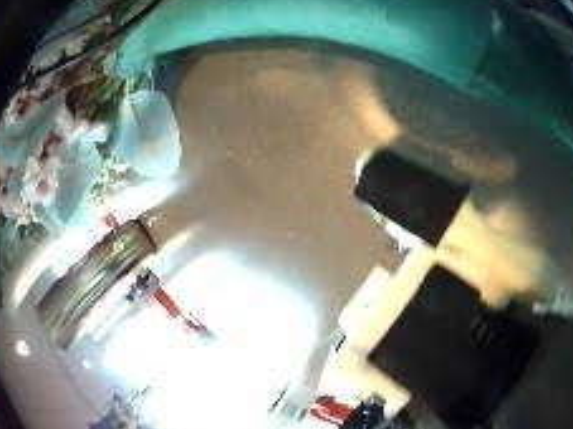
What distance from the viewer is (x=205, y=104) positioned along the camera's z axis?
4.02 inches

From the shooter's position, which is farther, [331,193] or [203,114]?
[203,114]

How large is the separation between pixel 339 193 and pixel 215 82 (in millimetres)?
88

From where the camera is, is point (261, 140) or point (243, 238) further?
point (243, 238)

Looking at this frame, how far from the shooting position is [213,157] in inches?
4.67

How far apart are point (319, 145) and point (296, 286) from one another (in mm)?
99

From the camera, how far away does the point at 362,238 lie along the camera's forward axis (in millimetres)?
85

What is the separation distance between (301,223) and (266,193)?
0.03 meters

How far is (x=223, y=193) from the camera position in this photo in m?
0.13

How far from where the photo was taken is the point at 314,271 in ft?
0.38

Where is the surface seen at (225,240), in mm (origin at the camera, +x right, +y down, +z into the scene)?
(-51, 21, 158)

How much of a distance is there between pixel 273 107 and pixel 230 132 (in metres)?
0.03

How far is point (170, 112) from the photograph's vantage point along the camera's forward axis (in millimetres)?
123

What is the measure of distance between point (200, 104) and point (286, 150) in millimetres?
66

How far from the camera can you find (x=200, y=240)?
0.617 ft

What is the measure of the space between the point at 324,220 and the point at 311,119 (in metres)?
0.05

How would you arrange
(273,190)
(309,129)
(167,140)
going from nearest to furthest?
1. (309,129)
2. (273,190)
3. (167,140)

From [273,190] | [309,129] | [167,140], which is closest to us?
[309,129]

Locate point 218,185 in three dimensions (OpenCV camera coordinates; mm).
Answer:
(-46, -20, 128)

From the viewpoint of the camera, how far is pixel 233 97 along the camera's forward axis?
0.293 ft

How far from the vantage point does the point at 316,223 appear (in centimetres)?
9.6

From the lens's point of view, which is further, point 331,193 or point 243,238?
point 243,238

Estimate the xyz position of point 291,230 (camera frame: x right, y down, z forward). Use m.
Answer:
(0.003, 0.009, 0.109)
